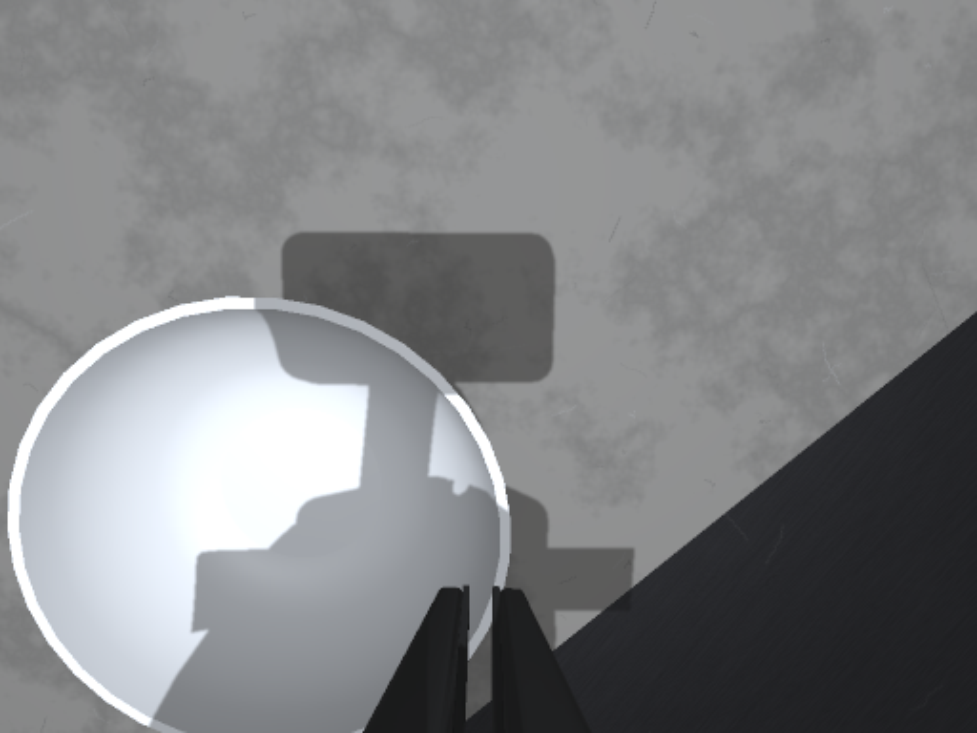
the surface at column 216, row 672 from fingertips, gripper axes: 3 inches left, 3 inches down and 3 inches forward
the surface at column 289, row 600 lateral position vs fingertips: 3 inches left
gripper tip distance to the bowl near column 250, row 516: 5 inches
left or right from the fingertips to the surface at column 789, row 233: Right
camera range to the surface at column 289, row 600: 9 inches
